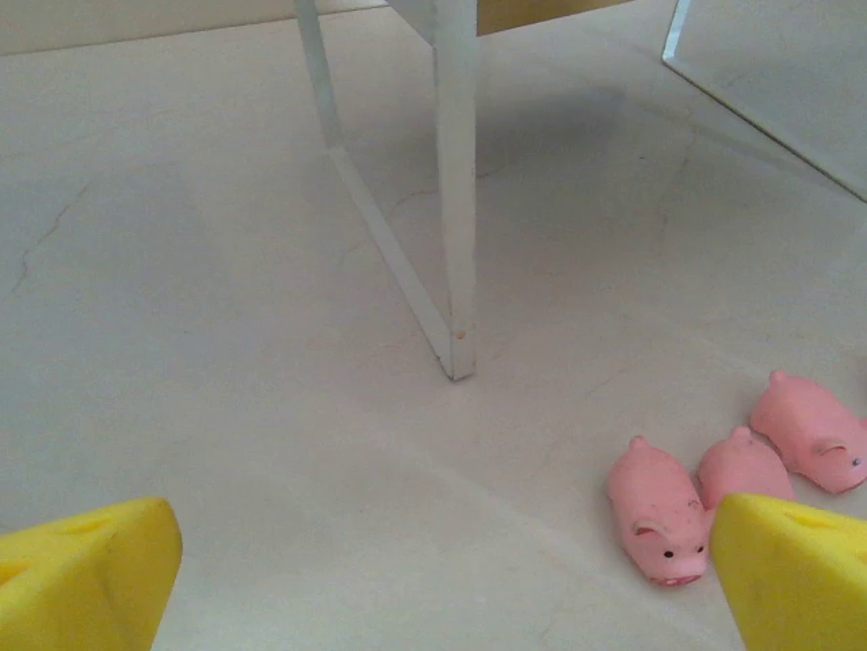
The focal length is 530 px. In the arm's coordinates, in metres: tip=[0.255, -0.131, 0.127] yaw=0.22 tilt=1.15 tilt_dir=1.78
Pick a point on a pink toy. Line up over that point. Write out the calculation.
Pink toy: at (664, 521)
Spot straight below the gripper: (443, 644)
Offset right in the picture ≈ 0.076 m
Offset up in the picture ≈ 0.031 m
Picture right, in the arm's axes = (cos(yaw), sin(yaw)) = (cos(0.22), sin(0.22)) = (0.976, 0.218)
Picture up, in the arm's axes = (-sin(yaw), cos(yaw)) = (-0.218, 0.976)
Move = offset right · picture right + offset up · picture up = 0.076 · (0.976, 0.218) + 0.031 · (-0.218, 0.976) = (0.067, 0.047) m
New position = tip + move = (0.255, -0.131) + (0.067, 0.047) = (0.322, -0.084) m
Length of the move = √(0.067² + 0.047²) = 0.082 m
Lined up already (within 0.02 m)? 0.082 ≥ 0.02, so no
